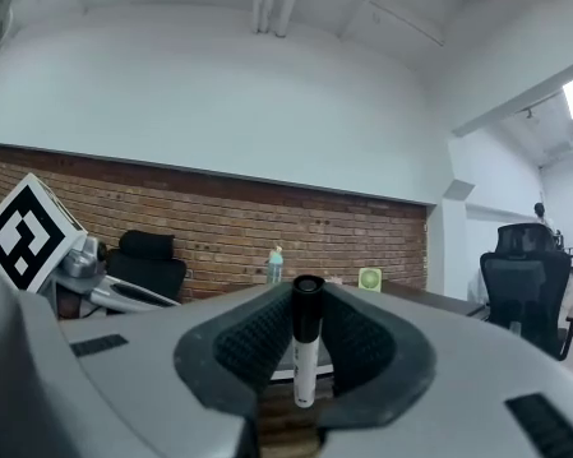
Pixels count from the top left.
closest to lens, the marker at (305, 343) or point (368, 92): the marker at (305, 343)
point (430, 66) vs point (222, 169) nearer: point (222, 169)
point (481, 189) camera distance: 1.61 meters
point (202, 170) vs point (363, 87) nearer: point (202, 170)
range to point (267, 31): 1.17 meters
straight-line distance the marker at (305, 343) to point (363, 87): 1.91 meters
